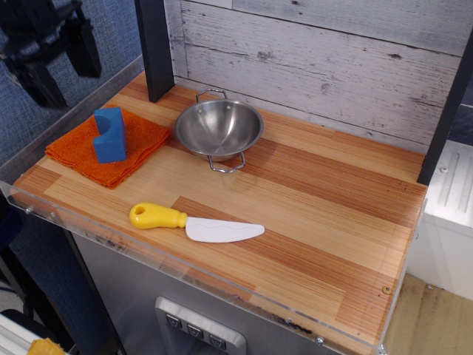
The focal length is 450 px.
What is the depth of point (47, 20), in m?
0.380
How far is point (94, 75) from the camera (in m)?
0.444
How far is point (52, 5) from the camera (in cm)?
38.1
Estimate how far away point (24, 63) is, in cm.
37.3
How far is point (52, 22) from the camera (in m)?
0.385
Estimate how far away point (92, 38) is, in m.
0.424
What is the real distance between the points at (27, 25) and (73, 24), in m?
0.048
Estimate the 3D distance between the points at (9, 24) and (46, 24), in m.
0.033
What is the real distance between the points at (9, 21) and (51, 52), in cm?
3.9
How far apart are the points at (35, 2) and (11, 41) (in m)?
0.039
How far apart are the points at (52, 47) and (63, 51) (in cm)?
1.3
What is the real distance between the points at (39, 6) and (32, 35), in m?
0.024
